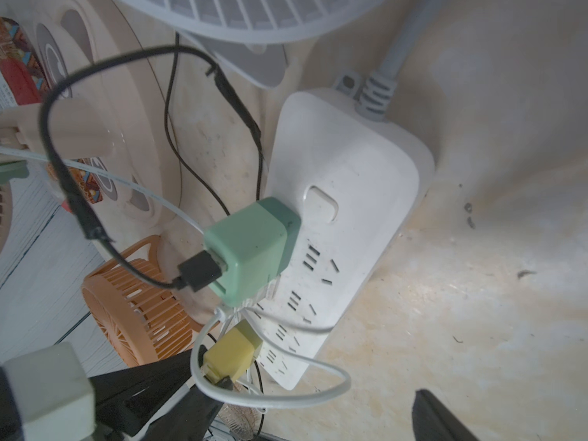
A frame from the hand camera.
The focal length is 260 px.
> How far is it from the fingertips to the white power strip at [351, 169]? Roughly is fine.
8 cm.
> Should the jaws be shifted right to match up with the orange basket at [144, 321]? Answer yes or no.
No.
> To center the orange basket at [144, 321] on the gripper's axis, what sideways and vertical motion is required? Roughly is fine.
Left 18 cm and down 11 cm.
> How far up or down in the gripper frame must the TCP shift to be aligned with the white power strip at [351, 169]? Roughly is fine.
Up 6 cm.
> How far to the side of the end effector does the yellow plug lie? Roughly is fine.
Left 6 cm.
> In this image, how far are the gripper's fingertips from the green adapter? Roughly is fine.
6 cm.
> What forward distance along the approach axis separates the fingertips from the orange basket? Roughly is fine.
15 cm.
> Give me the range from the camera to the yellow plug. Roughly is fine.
20 cm.
